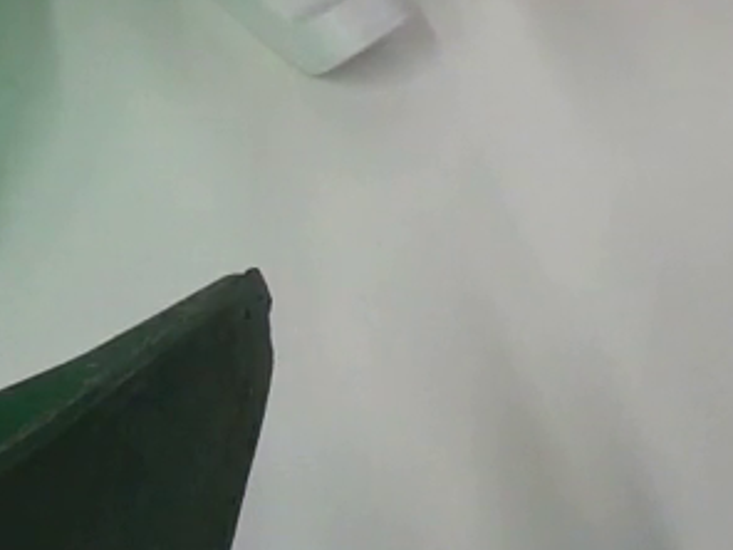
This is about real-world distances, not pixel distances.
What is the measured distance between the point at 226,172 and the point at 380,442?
0.295 ft

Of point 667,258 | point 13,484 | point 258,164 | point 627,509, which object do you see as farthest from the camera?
point 258,164

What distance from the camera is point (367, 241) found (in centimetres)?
29.2

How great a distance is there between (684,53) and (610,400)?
0.12 m

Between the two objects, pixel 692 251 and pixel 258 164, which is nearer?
pixel 692 251

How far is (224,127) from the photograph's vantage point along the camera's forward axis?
0.31 metres

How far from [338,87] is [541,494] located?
134 mm

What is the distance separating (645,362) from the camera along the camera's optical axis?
0.27 metres

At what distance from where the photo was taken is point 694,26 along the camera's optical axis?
328 mm

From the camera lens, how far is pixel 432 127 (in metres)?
0.31

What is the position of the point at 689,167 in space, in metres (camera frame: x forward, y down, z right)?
(0.300, -0.031, 0.094)

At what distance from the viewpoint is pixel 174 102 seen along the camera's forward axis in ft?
1.04

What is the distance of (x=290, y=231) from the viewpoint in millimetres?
294

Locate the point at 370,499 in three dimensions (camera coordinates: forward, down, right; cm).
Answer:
(25.6, 5.1, 0.2)

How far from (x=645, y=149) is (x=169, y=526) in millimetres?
217

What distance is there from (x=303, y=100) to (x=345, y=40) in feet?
0.09

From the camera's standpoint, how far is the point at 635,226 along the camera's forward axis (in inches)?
11.43

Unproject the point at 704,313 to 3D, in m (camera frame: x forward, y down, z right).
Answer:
(0.275, 0.011, 0.089)

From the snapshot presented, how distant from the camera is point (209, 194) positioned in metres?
0.30

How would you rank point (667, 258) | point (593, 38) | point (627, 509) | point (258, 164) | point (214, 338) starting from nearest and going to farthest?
point (214, 338), point (627, 509), point (667, 258), point (258, 164), point (593, 38)

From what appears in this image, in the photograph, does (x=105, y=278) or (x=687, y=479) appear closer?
(x=687, y=479)

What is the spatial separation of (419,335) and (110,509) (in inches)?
6.82

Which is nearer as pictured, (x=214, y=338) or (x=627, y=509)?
(x=214, y=338)
